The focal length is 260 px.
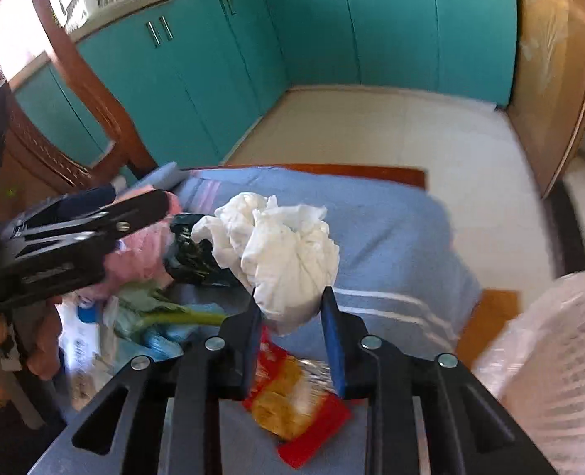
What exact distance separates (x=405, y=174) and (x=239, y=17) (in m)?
1.093

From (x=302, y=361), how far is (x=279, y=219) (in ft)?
0.292

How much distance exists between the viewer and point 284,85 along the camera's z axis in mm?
1260

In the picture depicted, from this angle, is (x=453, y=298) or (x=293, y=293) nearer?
(x=293, y=293)

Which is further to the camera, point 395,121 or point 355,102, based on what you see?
point 355,102

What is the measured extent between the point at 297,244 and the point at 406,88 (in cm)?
136.3

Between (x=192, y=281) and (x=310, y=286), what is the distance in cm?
10.8

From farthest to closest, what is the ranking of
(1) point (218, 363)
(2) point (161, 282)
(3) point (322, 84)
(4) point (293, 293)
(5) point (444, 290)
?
(3) point (322, 84)
(2) point (161, 282)
(5) point (444, 290)
(4) point (293, 293)
(1) point (218, 363)

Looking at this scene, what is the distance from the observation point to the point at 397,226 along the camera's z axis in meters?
0.191

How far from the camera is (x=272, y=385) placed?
12.6 centimetres

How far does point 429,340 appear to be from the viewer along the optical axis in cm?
13.9

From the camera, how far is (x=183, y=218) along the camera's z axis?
0.597ft

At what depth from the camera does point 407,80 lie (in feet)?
3.369

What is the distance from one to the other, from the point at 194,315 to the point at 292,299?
3.26 inches

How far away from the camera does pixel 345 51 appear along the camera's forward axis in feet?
3.335

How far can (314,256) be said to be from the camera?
113 millimetres

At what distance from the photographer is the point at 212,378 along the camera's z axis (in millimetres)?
63

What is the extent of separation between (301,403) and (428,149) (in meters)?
0.985

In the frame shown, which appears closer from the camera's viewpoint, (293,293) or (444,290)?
(293,293)

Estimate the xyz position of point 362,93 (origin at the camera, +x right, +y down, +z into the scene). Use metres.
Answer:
(0.368, -0.760, 1.160)

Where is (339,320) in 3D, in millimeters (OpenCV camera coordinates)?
(18, 31, 91)

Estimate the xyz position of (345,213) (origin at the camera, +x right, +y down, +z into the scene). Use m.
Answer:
(0.045, -0.020, 0.214)

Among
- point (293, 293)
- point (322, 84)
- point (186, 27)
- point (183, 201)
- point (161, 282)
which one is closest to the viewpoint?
point (293, 293)
